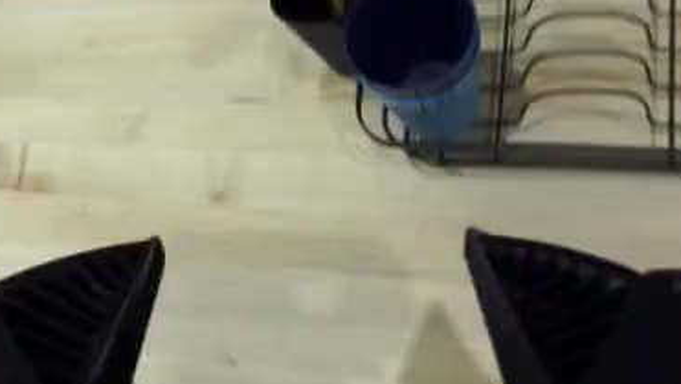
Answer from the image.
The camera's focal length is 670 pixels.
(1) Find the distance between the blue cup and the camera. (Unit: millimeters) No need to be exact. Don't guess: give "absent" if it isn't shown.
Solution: 455
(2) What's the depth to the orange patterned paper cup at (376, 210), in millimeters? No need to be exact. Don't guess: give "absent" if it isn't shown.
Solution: absent
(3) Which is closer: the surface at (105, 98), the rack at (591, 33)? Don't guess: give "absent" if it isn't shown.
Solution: rack at (591, 33)
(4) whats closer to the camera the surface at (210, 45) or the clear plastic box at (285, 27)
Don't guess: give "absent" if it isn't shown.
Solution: absent
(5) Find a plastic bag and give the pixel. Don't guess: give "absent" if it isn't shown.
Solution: absent
